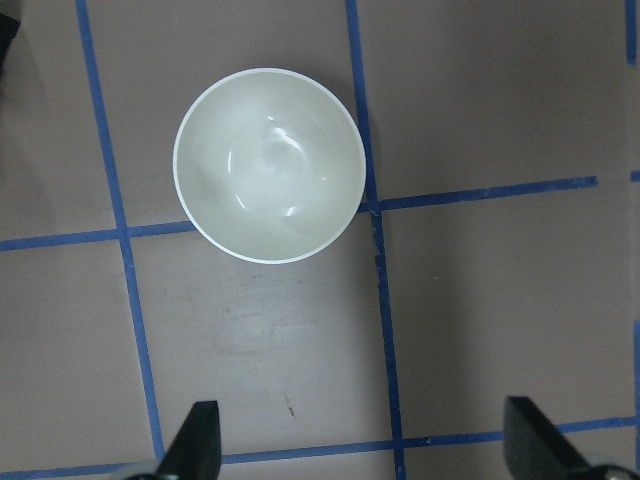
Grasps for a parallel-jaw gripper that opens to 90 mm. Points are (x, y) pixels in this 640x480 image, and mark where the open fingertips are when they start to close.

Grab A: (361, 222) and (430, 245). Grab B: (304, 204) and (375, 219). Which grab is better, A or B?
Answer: B

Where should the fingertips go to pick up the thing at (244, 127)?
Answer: [[276, 155], [288, 64]]

